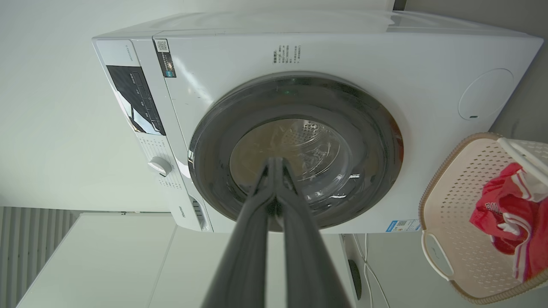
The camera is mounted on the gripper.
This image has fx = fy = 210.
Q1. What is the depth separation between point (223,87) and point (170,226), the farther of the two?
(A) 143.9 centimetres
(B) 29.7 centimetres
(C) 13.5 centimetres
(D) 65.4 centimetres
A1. A

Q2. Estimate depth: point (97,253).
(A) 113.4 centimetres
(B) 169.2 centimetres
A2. B

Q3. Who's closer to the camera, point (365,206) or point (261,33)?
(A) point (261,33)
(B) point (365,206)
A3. A

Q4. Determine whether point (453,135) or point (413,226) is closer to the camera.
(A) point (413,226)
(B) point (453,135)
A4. B

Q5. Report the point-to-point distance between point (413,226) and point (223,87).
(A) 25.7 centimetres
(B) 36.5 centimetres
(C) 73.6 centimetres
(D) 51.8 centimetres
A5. C

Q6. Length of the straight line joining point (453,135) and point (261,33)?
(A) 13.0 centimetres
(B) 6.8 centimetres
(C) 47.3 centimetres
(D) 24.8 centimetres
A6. C

